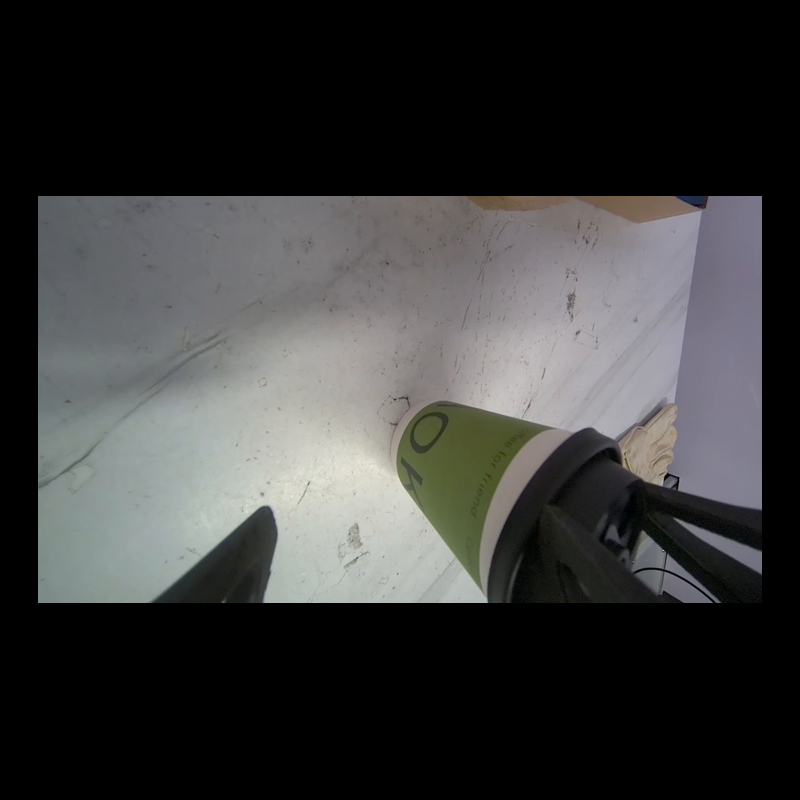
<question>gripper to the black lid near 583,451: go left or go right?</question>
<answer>Right.</answer>
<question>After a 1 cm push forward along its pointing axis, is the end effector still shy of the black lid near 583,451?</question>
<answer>Yes.</answer>
